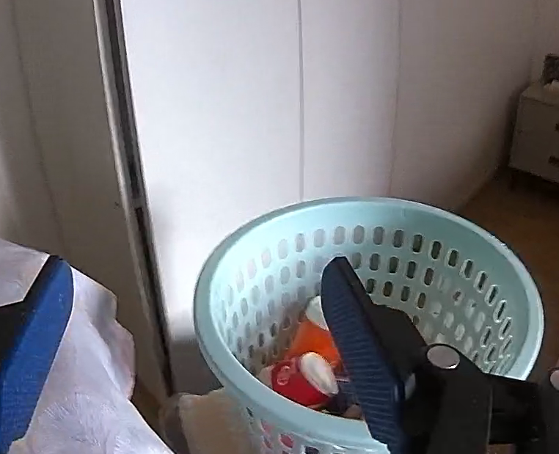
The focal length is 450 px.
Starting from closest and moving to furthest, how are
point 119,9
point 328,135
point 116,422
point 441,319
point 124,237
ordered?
point 116,422 → point 441,319 → point 119,9 → point 124,237 → point 328,135

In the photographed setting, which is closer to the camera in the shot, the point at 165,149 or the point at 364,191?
the point at 165,149

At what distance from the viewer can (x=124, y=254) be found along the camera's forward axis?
75.0cm

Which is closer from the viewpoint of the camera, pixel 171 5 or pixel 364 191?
pixel 171 5

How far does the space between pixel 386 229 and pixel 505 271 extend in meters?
0.133

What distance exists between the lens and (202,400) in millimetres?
525

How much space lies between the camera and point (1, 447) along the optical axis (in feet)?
0.199

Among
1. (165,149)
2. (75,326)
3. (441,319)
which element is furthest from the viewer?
(165,149)

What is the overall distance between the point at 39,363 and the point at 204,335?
0.691ft

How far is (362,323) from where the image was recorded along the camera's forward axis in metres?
0.095

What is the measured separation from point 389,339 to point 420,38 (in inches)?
44.96

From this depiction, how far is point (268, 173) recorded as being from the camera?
816 mm

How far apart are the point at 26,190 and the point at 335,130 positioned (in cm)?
80.2

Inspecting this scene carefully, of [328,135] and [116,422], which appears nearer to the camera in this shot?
[116,422]

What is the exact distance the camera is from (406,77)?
41.92 inches

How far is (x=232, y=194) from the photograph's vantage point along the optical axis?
2.521ft

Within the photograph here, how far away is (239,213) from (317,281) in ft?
1.180

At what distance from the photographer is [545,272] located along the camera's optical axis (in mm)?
1372

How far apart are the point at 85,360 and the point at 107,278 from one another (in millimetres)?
717

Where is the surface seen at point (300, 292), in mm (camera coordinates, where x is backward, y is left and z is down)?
(-461, -22, 67)

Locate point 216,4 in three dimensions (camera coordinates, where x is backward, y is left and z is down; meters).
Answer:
(-0.593, 0.084, -0.319)

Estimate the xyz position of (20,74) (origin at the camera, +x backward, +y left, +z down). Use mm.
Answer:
(-923, 623, -360)

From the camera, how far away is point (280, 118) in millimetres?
788
